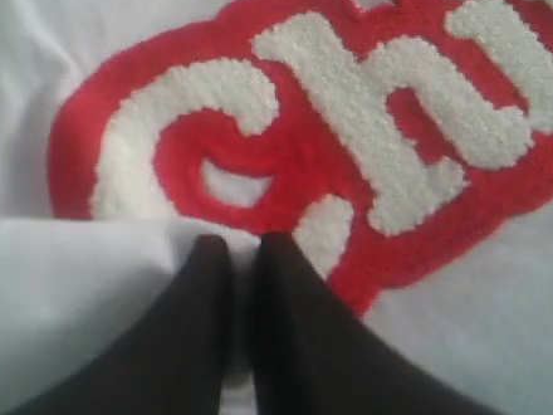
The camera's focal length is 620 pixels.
What's the depth to the point at (332, 279)?

14.1 centimeters

Which of the two, the point at (404, 411) or the point at (338, 103), is further from the camera?

the point at (338, 103)

For this image, determine the depth of the point at (410, 258).

14.5 centimeters

At what distance from the camera does the point at (192, 120) appear?

14.8 centimeters

Find the distance between the point at (322, 123) and the camera.

15.4 centimeters

